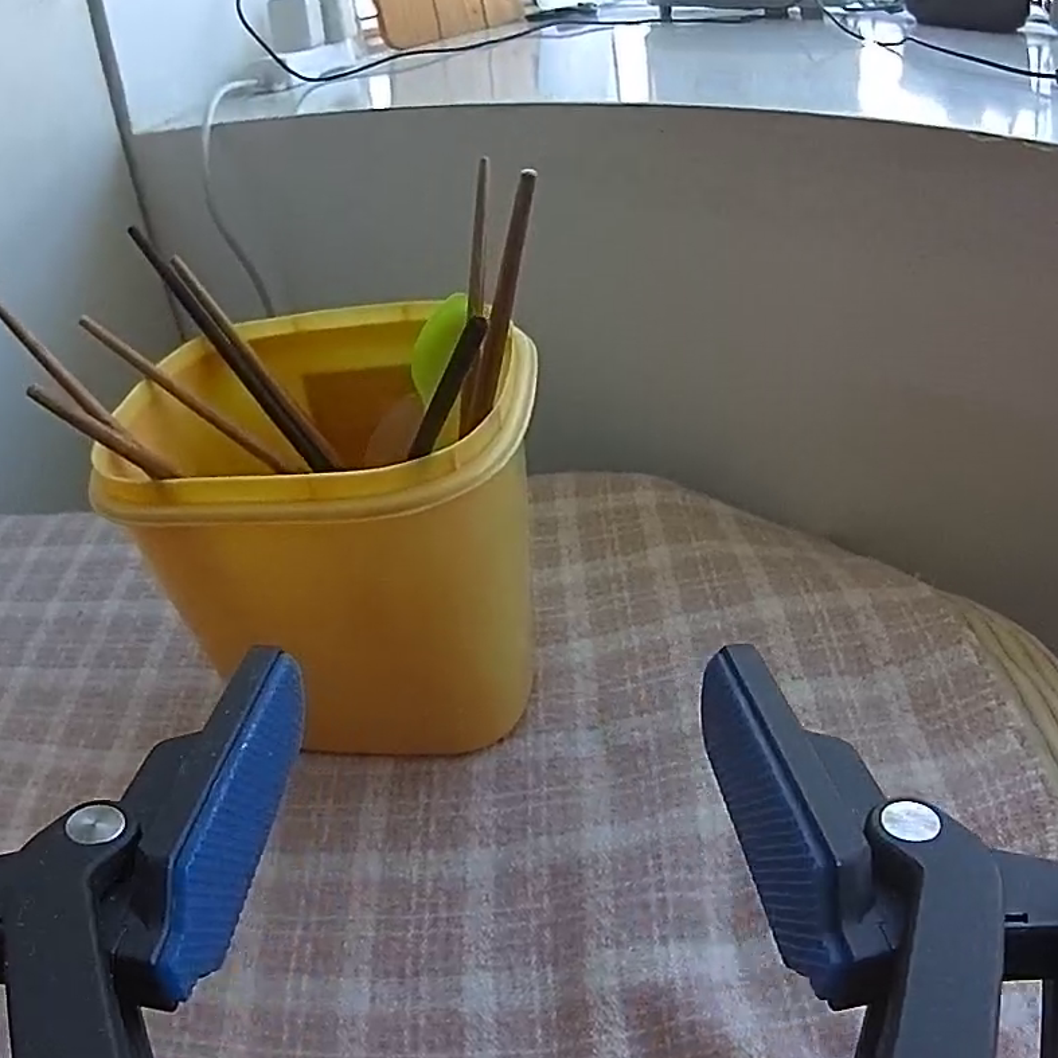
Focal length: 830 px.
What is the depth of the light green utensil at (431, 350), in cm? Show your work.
Actual size ≈ 3.8 cm
Edge pixels: (415, 389), (457, 293)
Size in the image = √((457 − 415)² + (389 − 293)²) = 105 px
Distance = focal length × actual size / size in the image = 830 × 3.8 / 105 = 30.0 cm
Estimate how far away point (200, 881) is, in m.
0.070
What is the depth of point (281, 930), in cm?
23.8
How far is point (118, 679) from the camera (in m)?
0.346
